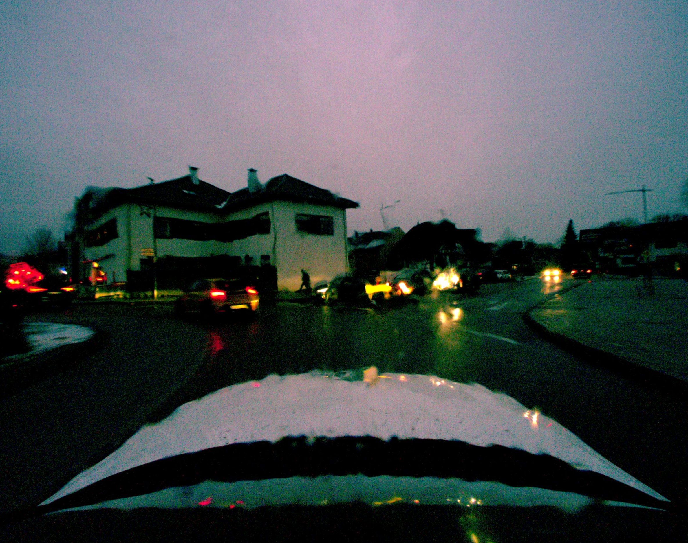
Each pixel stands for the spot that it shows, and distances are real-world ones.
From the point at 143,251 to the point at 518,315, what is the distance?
22.5 meters

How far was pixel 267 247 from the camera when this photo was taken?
22.4 m

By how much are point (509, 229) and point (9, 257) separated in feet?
194

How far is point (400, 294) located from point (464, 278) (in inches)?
316

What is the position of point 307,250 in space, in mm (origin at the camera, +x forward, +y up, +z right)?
(23384, 1731, -2982)

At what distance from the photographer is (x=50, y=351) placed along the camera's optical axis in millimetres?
4988

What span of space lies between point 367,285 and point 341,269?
492 inches

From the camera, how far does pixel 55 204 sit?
31.5 meters

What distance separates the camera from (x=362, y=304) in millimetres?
12581

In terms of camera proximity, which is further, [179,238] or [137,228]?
[179,238]

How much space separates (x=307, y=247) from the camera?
23388mm

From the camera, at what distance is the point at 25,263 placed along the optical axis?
99.3ft

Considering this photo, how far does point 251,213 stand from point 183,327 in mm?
17545

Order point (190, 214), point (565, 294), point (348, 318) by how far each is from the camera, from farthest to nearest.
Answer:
point (190, 214) > point (565, 294) > point (348, 318)

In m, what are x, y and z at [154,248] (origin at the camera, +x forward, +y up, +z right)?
(19.67, 1.60, -13.28)

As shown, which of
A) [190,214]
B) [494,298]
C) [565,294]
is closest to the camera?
[494,298]

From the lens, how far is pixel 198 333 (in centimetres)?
714

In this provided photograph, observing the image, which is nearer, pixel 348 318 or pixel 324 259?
pixel 348 318

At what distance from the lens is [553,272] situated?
5209 cm

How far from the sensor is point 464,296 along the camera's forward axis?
1658 centimetres

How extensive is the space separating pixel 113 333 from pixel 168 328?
1194mm

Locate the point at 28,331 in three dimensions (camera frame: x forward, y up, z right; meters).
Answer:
(4.96, -1.04, -5.53)

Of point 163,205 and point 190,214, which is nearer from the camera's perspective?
point 163,205
